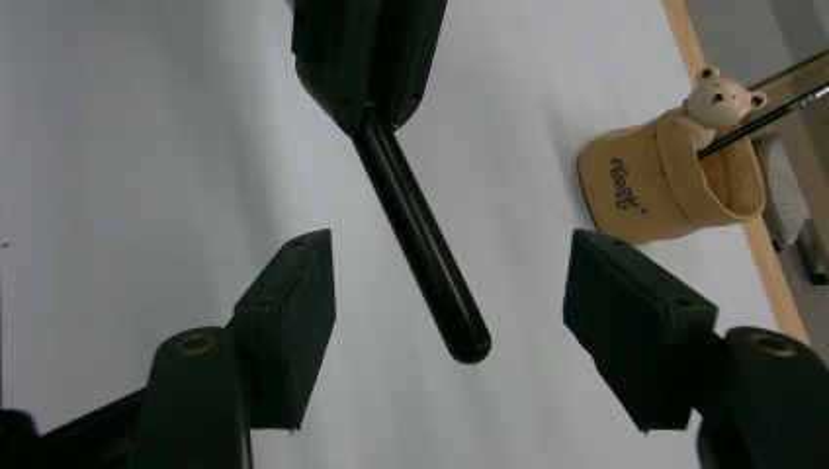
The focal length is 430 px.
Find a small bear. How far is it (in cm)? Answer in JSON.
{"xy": [718, 104], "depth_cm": 21.5}
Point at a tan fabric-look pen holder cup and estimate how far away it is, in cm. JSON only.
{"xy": [659, 194], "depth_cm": 24.6}
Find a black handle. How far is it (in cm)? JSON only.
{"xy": [436, 270], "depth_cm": 11.0}
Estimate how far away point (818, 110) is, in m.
1.115
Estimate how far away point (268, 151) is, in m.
0.201
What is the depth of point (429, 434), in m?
0.200
